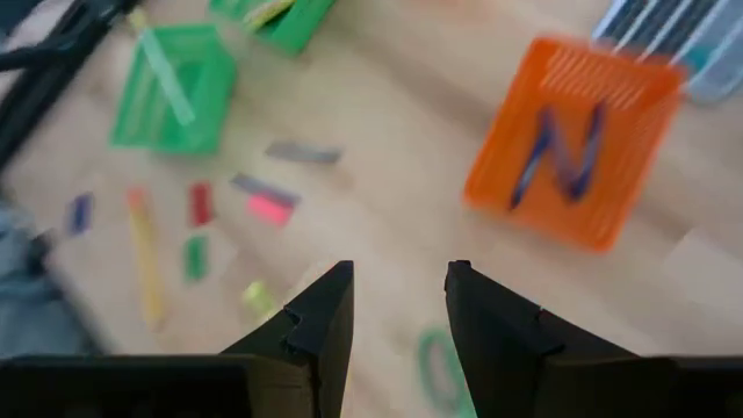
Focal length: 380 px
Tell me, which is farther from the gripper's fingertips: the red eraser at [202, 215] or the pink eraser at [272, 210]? The red eraser.
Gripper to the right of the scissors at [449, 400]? No.
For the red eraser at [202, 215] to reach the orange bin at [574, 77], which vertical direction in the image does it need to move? Up.
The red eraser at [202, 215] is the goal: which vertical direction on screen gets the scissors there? Up.
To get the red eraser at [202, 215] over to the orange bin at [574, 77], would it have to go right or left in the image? Right.
